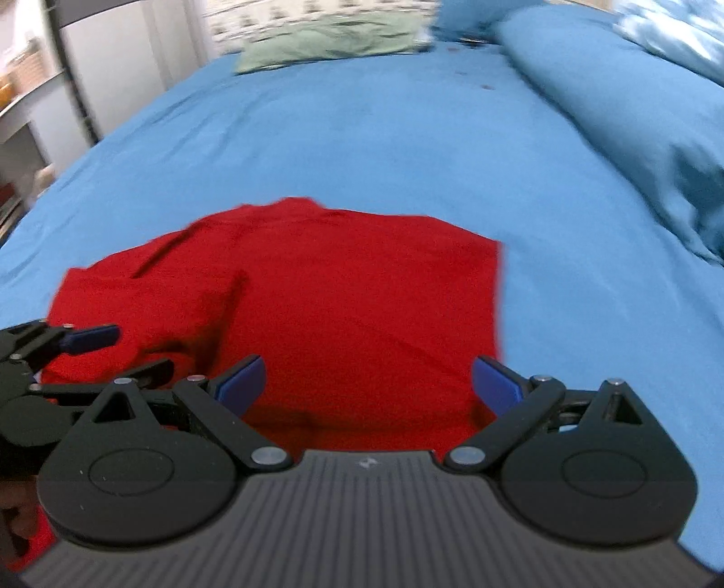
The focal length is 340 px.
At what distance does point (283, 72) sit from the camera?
37.01 inches

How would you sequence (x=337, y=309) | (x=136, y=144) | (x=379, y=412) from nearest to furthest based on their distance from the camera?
(x=379, y=412) → (x=337, y=309) → (x=136, y=144)

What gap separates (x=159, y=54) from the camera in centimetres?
109.0

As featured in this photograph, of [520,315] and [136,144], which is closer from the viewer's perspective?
[520,315]

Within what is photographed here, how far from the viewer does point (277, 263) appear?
335 millimetres

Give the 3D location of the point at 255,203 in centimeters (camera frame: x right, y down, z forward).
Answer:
(-14.9, -11.3, 42.5)

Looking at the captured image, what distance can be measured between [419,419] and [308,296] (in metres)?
0.15

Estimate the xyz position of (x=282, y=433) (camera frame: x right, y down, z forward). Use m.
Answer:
(-0.059, 0.102, 0.213)

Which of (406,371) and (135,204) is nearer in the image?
(406,371)

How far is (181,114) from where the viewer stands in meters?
0.75

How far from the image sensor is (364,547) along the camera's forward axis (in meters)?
0.04

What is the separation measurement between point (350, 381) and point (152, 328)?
0.19 m

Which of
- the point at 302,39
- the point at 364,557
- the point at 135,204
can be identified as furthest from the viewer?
the point at 302,39

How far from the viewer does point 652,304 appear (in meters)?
0.26

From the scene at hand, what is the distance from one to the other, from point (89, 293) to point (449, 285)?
0.41m

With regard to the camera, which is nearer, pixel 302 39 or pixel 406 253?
pixel 406 253

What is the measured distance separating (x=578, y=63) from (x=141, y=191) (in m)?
0.82

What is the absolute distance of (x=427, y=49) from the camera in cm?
95.0

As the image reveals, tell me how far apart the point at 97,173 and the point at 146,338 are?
1.970 feet

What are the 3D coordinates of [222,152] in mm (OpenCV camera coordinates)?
(-269, -251, 548)

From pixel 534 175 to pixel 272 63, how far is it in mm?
937

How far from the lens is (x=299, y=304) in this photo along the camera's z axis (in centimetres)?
29.5

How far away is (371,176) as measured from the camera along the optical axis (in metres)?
0.46
